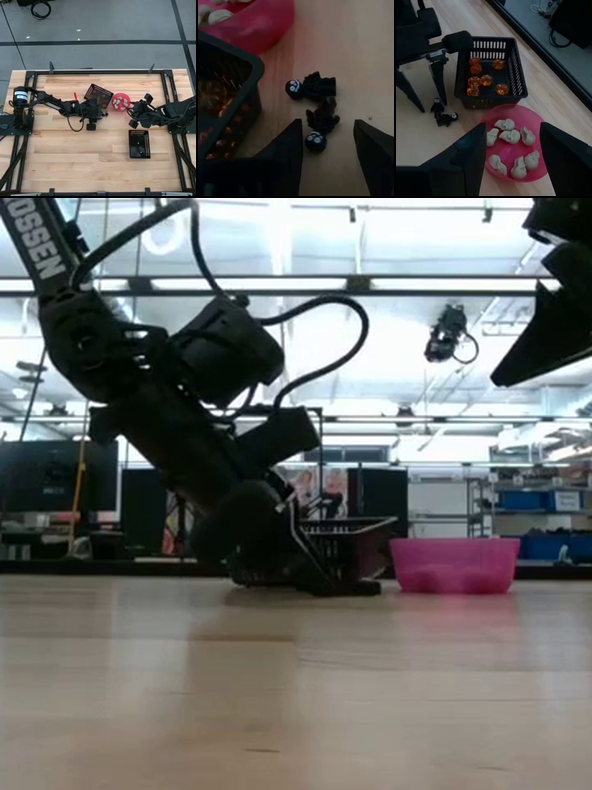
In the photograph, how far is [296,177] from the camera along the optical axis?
0.076m

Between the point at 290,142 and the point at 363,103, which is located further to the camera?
the point at 363,103

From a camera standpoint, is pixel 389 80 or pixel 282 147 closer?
pixel 282 147

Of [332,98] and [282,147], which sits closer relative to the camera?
[282,147]

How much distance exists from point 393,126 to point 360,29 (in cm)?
7.5

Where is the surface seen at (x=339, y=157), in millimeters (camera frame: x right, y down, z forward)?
(24, 32, 92)

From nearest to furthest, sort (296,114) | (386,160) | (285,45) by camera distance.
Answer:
(386,160)
(296,114)
(285,45)

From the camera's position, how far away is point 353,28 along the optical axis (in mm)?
125

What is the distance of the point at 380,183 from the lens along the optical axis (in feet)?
0.227

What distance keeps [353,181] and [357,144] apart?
0.063 ft

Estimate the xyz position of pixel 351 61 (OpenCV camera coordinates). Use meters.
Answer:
(0.037, -0.024, 0.112)

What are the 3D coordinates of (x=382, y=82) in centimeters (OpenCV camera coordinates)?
(5.2, -0.9, 10.1)

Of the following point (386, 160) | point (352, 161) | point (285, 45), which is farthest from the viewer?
point (285, 45)

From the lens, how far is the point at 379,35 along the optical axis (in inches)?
4.62

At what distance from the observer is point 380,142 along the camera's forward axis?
0.073 m

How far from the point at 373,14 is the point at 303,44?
0.192ft

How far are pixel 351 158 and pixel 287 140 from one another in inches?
1.51

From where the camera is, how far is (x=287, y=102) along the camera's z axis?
0.116 metres

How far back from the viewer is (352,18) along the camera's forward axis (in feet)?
0.428

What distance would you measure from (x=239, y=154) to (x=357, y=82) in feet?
0.282

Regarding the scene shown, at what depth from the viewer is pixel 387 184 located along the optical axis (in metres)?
0.064

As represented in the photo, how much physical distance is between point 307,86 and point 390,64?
2.13 inches

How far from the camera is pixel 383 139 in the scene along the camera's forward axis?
76 millimetres
